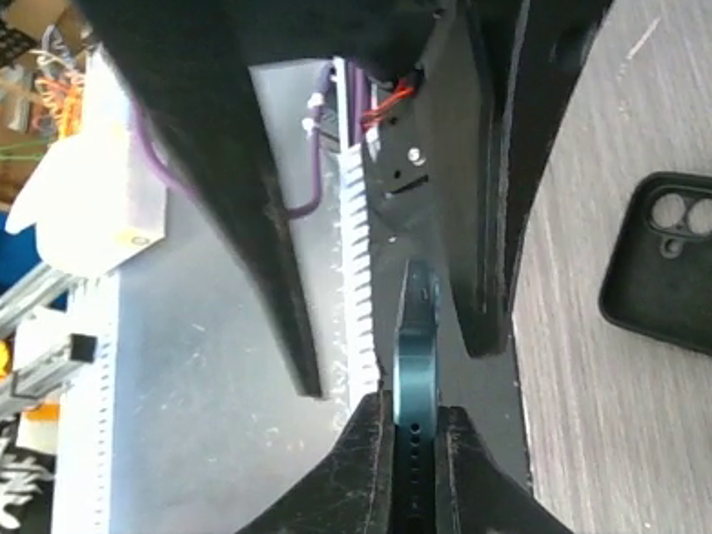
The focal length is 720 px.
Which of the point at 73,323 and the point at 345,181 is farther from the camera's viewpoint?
the point at 73,323

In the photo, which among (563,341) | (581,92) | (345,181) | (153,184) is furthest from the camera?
(153,184)

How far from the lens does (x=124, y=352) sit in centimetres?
71.0

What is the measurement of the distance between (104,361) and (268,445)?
0.300m

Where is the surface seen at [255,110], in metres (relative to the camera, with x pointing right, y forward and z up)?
(-0.016, 0.120, 0.025)

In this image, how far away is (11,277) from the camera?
2.449 m

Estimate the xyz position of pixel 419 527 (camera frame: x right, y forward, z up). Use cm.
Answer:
(1.0, 11.3, -4.3)

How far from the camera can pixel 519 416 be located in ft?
1.180

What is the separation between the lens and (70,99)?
3030mm

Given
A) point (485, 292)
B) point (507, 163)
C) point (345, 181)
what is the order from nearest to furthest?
point (507, 163)
point (485, 292)
point (345, 181)

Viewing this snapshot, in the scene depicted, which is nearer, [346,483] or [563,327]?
[346,483]

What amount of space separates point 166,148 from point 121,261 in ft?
2.171

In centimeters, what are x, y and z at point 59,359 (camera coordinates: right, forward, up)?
(-30.1, 75.3, -9.6)

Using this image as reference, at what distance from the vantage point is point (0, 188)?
3.159 meters

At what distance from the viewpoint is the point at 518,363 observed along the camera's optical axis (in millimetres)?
369

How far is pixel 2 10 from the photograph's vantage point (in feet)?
10.553

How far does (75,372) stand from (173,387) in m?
0.208

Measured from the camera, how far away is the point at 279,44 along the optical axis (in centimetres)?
16.3

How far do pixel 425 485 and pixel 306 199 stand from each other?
43.9cm

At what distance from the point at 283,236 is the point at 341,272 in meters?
0.355

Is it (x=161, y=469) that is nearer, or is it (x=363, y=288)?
(x=363, y=288)

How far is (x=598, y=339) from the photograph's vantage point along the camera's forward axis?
0.337m

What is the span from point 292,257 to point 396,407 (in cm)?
3.8
